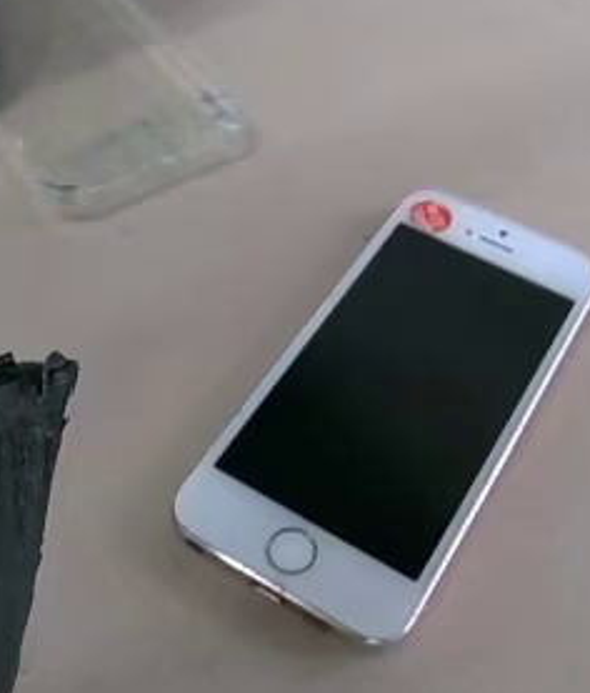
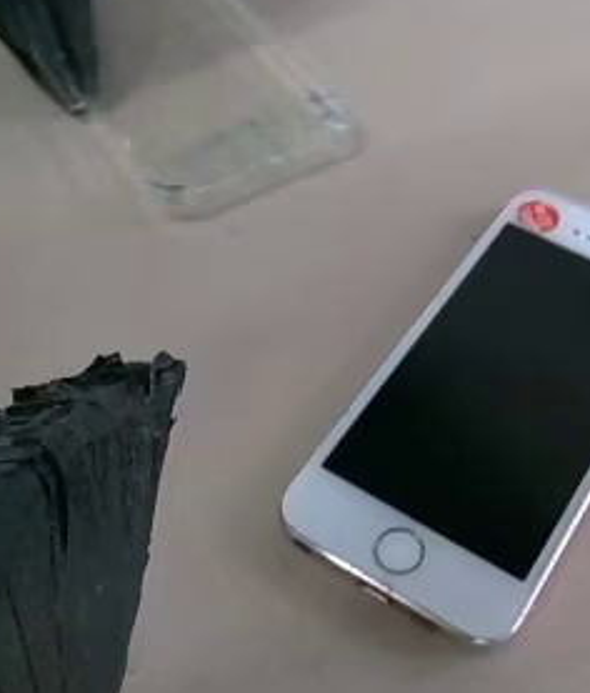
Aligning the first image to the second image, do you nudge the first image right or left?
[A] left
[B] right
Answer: [B]
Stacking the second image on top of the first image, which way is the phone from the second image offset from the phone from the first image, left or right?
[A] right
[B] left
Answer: [A]
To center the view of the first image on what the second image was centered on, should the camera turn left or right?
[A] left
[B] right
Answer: [A]
